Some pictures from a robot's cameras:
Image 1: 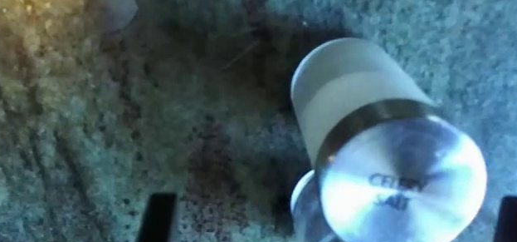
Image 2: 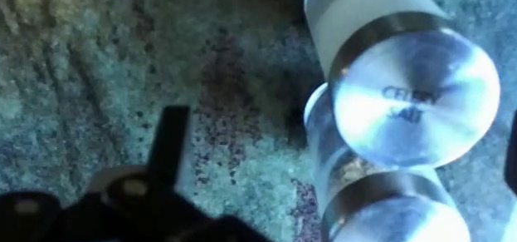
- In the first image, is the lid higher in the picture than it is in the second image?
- no
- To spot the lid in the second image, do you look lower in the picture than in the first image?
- no
